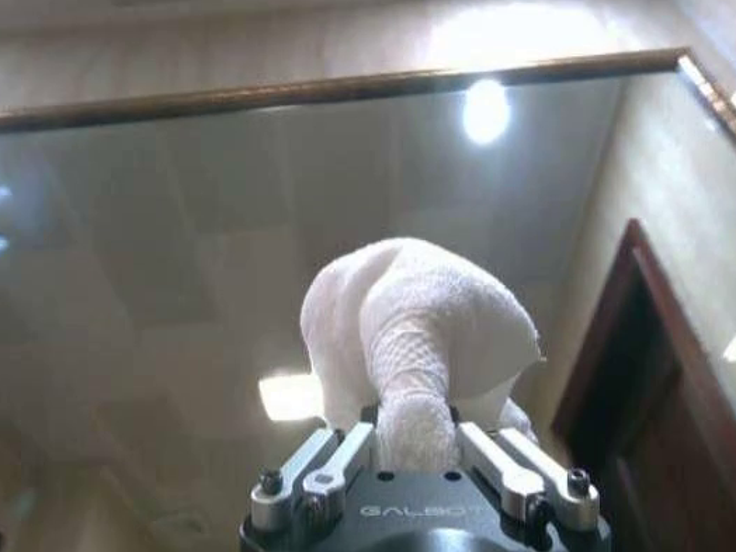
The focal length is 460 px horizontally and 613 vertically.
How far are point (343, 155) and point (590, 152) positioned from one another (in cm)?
69.7

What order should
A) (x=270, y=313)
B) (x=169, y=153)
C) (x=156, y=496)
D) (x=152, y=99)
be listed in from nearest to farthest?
(x=152, y=99)
(x=169, y=153)
(x=270, y=313)
(x=156, y=496)

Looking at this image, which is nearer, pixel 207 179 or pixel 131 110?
pixel 131 110

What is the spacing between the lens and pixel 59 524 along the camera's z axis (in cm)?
180.6

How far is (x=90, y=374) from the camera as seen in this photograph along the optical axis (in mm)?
1584

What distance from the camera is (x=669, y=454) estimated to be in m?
1.156

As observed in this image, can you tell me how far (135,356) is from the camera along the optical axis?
5.087 feet

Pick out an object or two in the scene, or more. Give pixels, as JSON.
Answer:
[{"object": "bunched towel", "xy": [409, 333]}, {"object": "mirror glass", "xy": [142, 249]}]

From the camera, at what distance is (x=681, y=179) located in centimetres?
93.5

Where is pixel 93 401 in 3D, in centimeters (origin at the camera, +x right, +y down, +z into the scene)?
(-97.7, 33.4, 166.6)

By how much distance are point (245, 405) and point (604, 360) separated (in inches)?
49.92

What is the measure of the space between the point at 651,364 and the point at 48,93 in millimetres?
1428

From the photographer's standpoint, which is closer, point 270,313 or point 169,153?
point 169,153

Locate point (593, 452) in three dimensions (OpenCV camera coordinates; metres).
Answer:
(0.771, 0.452, 1.525)

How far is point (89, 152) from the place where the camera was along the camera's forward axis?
1.119m

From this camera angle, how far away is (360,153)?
119.3cm

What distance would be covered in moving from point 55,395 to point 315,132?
1221mm

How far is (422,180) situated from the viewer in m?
1.261
